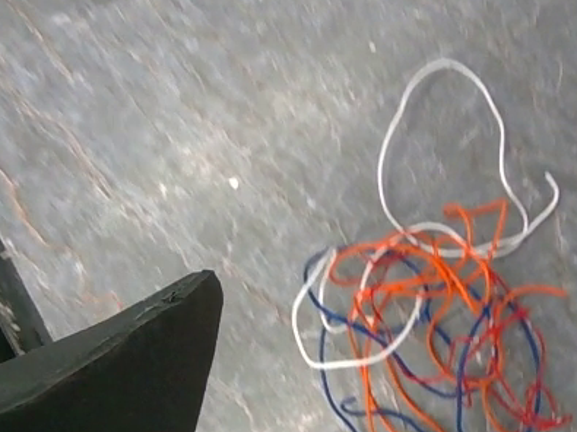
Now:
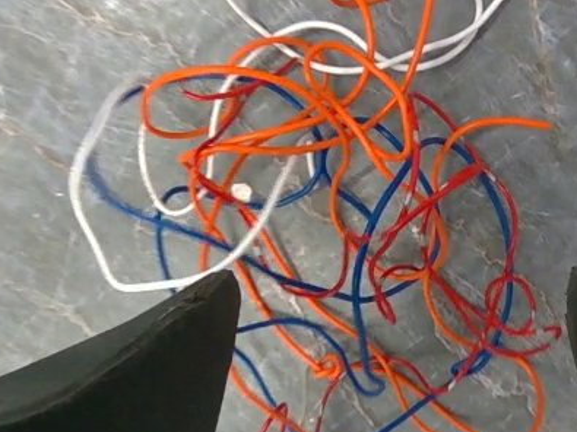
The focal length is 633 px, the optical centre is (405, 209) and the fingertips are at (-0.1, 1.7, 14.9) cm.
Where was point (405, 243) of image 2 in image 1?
[472, 364]
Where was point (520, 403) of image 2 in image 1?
out of view
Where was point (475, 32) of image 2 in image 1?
[523, 238]
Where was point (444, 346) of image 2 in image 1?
out of view
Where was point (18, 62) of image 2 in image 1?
[246, 232]
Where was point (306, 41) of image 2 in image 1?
[425, 234]
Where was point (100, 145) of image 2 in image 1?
[286, 285]
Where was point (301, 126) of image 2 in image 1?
[417, 283]
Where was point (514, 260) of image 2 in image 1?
[542, 378]
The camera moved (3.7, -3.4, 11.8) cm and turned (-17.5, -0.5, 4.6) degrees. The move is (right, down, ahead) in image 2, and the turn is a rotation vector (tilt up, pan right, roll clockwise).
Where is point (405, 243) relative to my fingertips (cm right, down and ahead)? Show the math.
Same point in image 1: (472, 364)
Lens distortion: small
Without the rotation = (472, 364) rotated by (17.5, 0.5, -4.6) degrees = (480, 162)
Disparity in y = 162 - 243 = -81 px
Pixels from centre = 162 - 209 = -47 px
Depth = (focal length · move down - pixels from centre · move ahead) / disparity = (633 · (-3.4) - (-47) · 11.8) / (-81) = (-2152.2 - (-554.6)) / (-81) = -1597.6 / (-81) = 19.7 cm
Right of the camera = (x - centre x) · depth / focal length = (405 - 405) · 19.7 / 633 = 0.0 cm
Down from the camera = (y - centre y) · depth / focal length = (243 - 209) · 19.7 / 633 = 1.1 cm
From the fingertips = (right, down, depth) - fingertips = (0.0, 1.1, 19.7) - (-0.1, 1.7, 14.9) = (0.1, -0.6, 4.8) cm
Between the fingers? no
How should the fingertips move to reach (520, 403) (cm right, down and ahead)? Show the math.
Same point in image 1: out of view, so can't triangulate
Depth by eye ≈ 21.0 cm
Right of the camera = (x - centre x) · depth / focal length = (520 - 405) · 21.0 / 633 = 3.8 cm
Down from the camera = (y - centre y) · depth / focal length = (403 - 209) · 21.0 / 633 = 6.4 cm
From the fingertips = (right, down, depth) - fingertips = (3.8, 6.4, 21.0) - (-0.1, 1.7, 14.9) = (3.9, 4.7, 6.1) cm
Between the fingers? no
